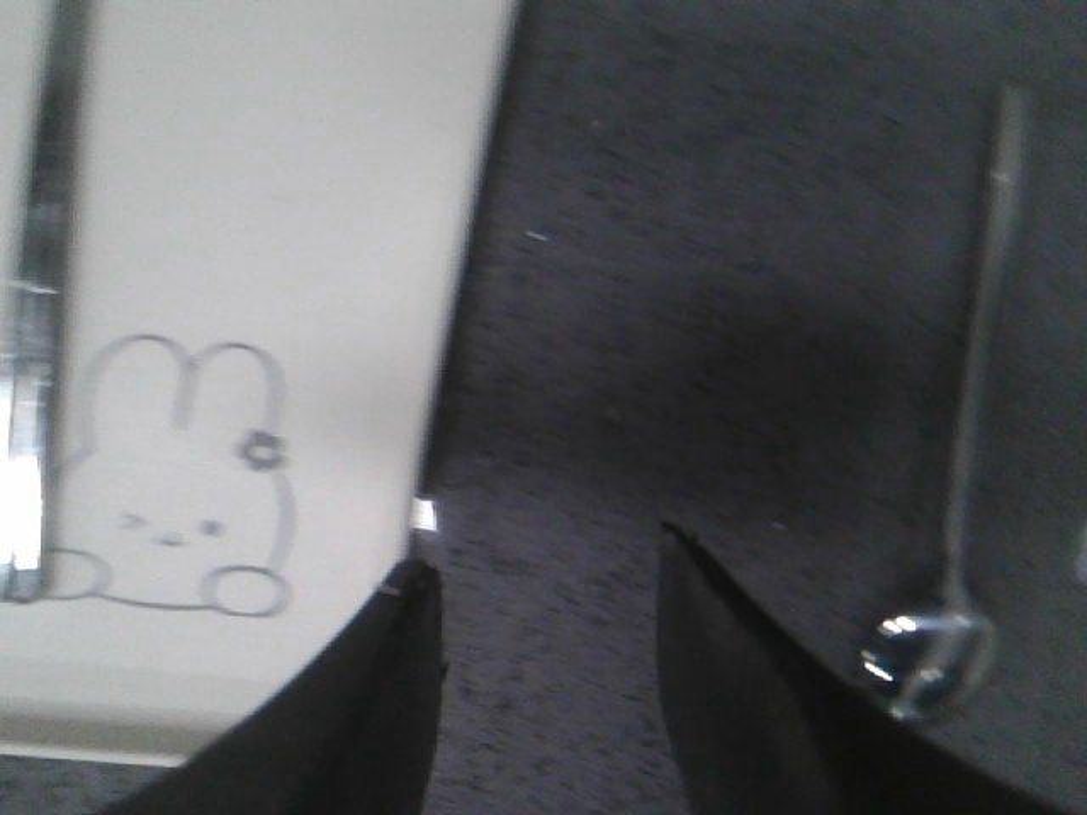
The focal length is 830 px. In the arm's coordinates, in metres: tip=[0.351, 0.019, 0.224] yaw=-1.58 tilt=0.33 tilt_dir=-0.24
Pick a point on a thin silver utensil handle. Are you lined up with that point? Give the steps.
Thin silver utensil handle: at (36, 284)
Spot straight below the gripper: (525, 491)
Error right in the image ~ -0.120 m
Error up in the image ~ 0.057 m
Image right, in the arm's axes = (cos(yaw), sin(yaw)) = (cos(-1.58), sin(-1.58)) = (-0.009, -1.000)
Image up, in the arm's axes = (-sin(yaw), cos(yaw)) = (1.000, -0.009)
Move = error right * image right + error up * image up = -0.120 * (-0.009, -1.000) + 0.057 * (1.000, -0.009) = (0.058, 0.119) m
New position = tip + move = (0.351, 0.019) + (0.058, 0.119) = (0.409, 0.138) m
Distance to move = sqrt(0.058**2 + 0.119**2) = 0.132 m
Lined up (within 0.02 m)? 0.132 >= 0.02, so no
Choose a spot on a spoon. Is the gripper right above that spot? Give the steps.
Spoon: at (926, 657)
Spot straight below the gripper: (525, 491)
Error right in the image ~ 0.112 m
Error up in the image ~ -0.052 m
Image right, in the arm's axes = (cos(yaw), sin(yaw)) = (cos(-1.58), sin(-1.58)) = (-0.009, -1.000)
Image up, in the arm's axes = (-sin(yaw), cos(yaw)) = (1.000, -0.009)
Move = error right * image right + error up * image up = 0.112 * (-0.009, -1.000) + (-0.052) * (1.000, -0.009) = (-0.053, -0.112) m
New position = tip + move = (0.351, 0.019) + (-0.053, -0.112) = (0.298, -0.093) m
Distance to move = sqrt((-0.053)**2 + (-0.112)**2) = 0.124 m
Lined up (within 0.02 m)? 0.124 >= 0.02, so no
